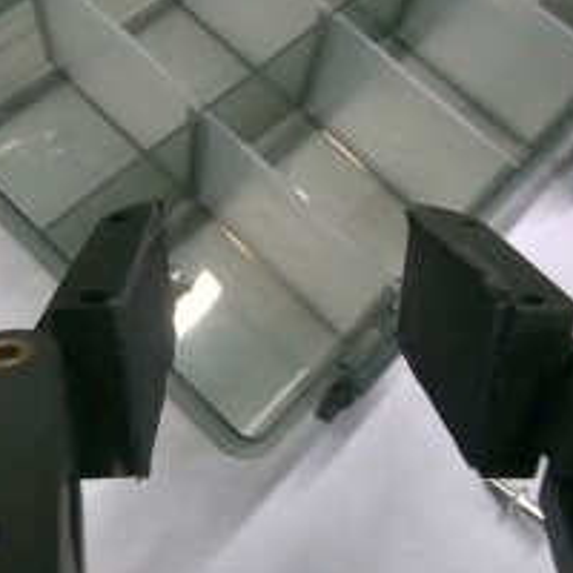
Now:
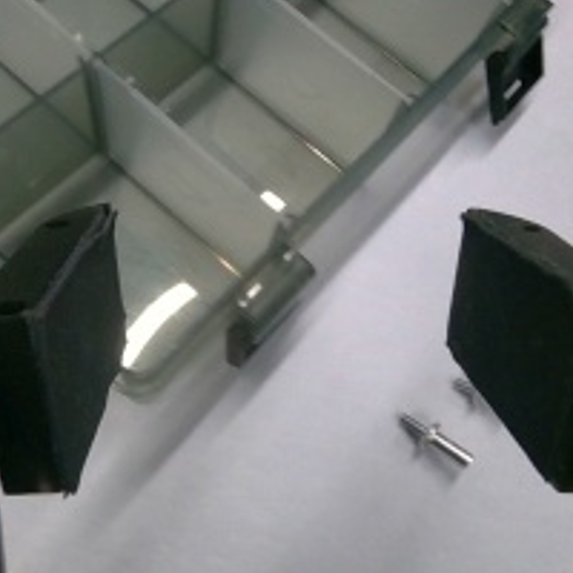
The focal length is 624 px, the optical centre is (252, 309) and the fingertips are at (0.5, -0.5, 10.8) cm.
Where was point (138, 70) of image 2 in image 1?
[235, 115]
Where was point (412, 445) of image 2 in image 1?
[497, 508]
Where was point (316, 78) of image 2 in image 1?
[414, 133]
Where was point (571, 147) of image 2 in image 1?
out of view
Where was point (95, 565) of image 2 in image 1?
out of view
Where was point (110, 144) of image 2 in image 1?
[203, 189]
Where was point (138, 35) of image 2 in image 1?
[244, 86]
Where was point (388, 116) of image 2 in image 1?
[487, 175]
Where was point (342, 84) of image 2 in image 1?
[442, 141]
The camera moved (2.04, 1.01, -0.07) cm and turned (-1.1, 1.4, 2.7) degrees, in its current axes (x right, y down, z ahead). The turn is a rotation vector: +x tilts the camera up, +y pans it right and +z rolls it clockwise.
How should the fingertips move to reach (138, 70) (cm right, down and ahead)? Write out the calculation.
Same point in image 1: (235, 115)
Lens distortion: small
With the camera's turn undone = (235, 115) rotated by (1.1, -1.4, -2.7) degrees = (210, 103)
Shift in x = 210 − 138 = 72 px
Pixels from centre = 210 − 252 = -42 px
Depth = (focal length × move right − pixels from centre × move ahead) / shift = (624 × 2.04 − (-42) × (-0.07)) / 72 = (1272.96 − 2.94) / 72 = 1270.02 / 72 = 17.6 cm
Right of the camera = (x − centre x) × depth / focal length = (138 − 252) × 17.6 / 624 = -3.2 cm
Down from the camera = (y − centre y) × depth / focal length = (70 − 309) × 17.6 / 624 = -6.7 cm
From the fingertips = (right, down, depth) − fingertips = (-3.2, -6.7, 17.6) − (0.5, -0.5, 10.8) = (-3.7, -6.2, 6.8) cm
Between the fingers? no
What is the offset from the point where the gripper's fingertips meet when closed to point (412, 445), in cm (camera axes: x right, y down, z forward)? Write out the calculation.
Same point in image 1: (497, 508)
Lens distortion: small
With the camera's turn undone = (497, 508) rotated by (1.1, -1.4, -2.7) degrees = (487, 482)
Shift in x = 487 − 412 = 75 px
Pixels from centre = 487 − 252 = 235 px
Depth = (focal length × move right − pixels from centre × move ahead) / shift = (624 × 2.04 − 235 × (-0.07)) / 75 = (1272.96 − (-16.45)) / 75 = 1289.41 / 75 = 17.2 cm
Right of the camera = (x − centre x) × depth / focal length = (412 − 252) × 17.2 / 624 = 4.4 cm
Down from the camera = (y − centre y) × depth / focal length = (445 − 309) × 17.2 / 624 = 3.7 cm
From the fingertips = (right, down, depth) − fingertips = (4.4, 3.7, 17.2) − (0.5, -0.5, 10.8) = (3.9, 4.2, 6.4) cm
Between the fingers? no
